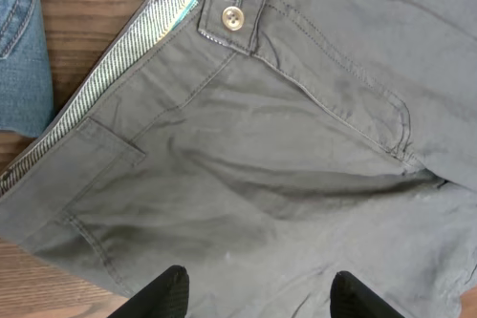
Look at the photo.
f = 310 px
The distance from the fingertips to the grey cloth located at [321, 142] is 7.8 inches.
To bring the tool in line with the light-blue cloth located at [3, 68], nudge it left.
Measured along the approach axis, the fingertips are short of the light-blue cloth located at [3, 68] by 4.0 inches.
